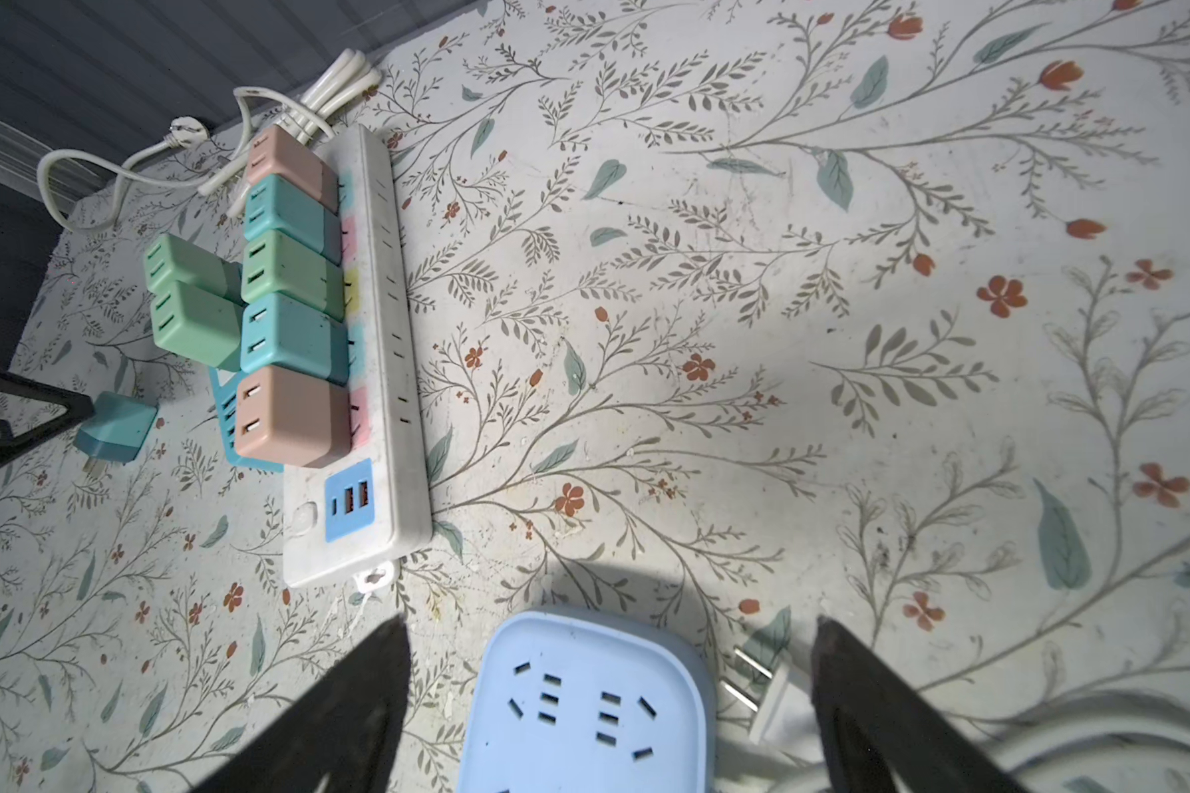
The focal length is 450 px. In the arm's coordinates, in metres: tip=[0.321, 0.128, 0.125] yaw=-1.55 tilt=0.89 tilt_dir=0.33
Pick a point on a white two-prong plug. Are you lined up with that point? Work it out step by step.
White two-prong plug: at (769, 697)
Going straight down, the gripper lands at: (697, 605)
Offset right in the image: about 0.025 m
Offset up in the image: about -0.032 m
Image right, in the arm's axes = (cos(yaw), sin(yaw)) = (cos(-1.55), sin(-1.55)) = (0.021, -1.000)
Image up, in the arm's axes = (-sin(yaw), cos(yaw)) = (1.000, 0.021)
Move = offset right * image right + offset up * image up = 0.025 * (0.021, -1.000) + (-0.032) * (1.000, 0.021) = (-0.031, -0.026) m
Target = tip + move = (0.321, 0.128) + (-0.031, -0.026) = (0.290, 0.102) m
Length of the move = sqrt((-0.031)^2 + (-0.026)^2) = 0.040 m
Lined up (within 0.02 m)? 0.040 >= 0.02, so no
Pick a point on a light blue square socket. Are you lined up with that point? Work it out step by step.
Light blue square socket: at (590, 706)
Going straight down, the gripper lands at: (697, 605)
Offset right in the image: about -0.040 m
Offset up in the image: about -0.032 m
Image right, in the arm's axes = (cos(yaw), sin(yaw)) = (cos(-1.55), sin(-1.55)) = (0.021, -1.000)
Image up, in the arm's axes = (-sin(yaw), cos(yaw)) = (1.000, 0.021)
Move = offset right * image right + offset up * image up = -0.040 * (0.021, -1.000) + (-0.032) * (1.000, 0.021) = (-0.033, 0.039) m
Target = tip + move = (0.321, 0.128) + (-0.033, 0.039) = (0.288, 0.167) m
Length of the move = sqrt((-0.033)^2 + 0.039^2) = 0.051 m
Lined up (within 0.02 m)? 0.051 >= 0.02, so no
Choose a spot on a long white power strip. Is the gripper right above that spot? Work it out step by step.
Long white power strip: at (382, 346)
Going straight down, the gripper lands at: (697, 605)
Offset right in the image: about -0.171 m
Offset up in the image: about 0.132 m
Image right, in the arm's axes = (cos(yaw), sin(yaw)) = (cos(-1.55), sin(-1.55)) = (0.021, -1.000)
Image up, in the arm's axes = (-sin(yaw), cos(yaw)) = (1.000, 0.021)
Move = offset right * image right + offset up * image up = -0.171 * (0.021, -1.000) + 0.132 * (1.000, 0.021) = (0.128, 0.174) m
Target = tip + move = (0.321, 0.128) + (0.128, 0.174) = (0.449, 0.302) m
Length of the move = sqrt(0.128^2 + 0.174^2) = 0.216 m
Lined up (within 0.02 m)? 0.216 >= 0.02, so no
